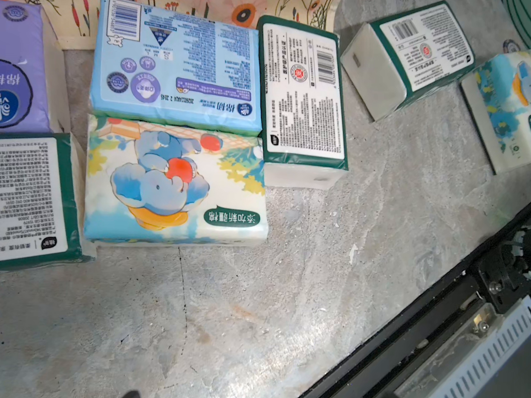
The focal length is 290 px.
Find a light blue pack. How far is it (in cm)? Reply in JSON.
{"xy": [175, 71], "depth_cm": 23.7}
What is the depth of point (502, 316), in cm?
37.0
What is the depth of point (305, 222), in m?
0.316
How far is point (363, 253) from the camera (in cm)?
33.3
